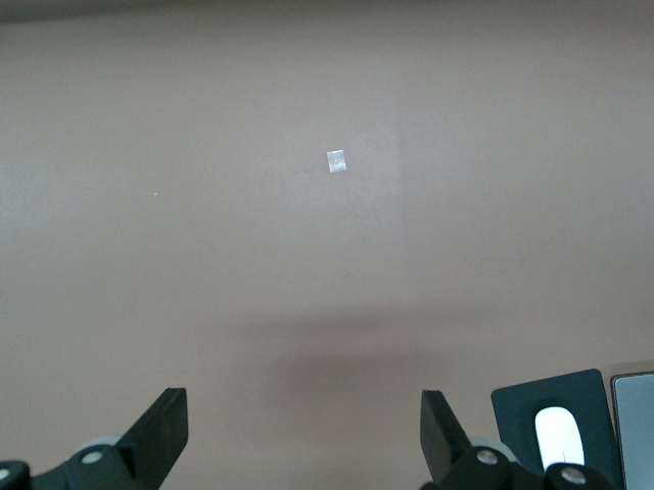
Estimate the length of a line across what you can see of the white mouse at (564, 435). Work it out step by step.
Physical size ~ 5.7 cm
Edge pixels: (538, 440), (579, 433)
Size in pixels = sqrt((579 - 538)**2 + (440 - 433)**2) = 42 px
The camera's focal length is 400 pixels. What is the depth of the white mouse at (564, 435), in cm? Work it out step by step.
Depth = focal length * physical size / size in pixels = 400 * 5.7 / 42 = 54.3 cm
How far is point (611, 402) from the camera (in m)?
0.57
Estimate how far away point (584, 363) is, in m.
0.57
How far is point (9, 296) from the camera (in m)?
0.62
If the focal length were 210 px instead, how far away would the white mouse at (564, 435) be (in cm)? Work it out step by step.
Depth = focal length * physical size / size in pixels = 210 * 5.7 / 42 = 28.5 cm
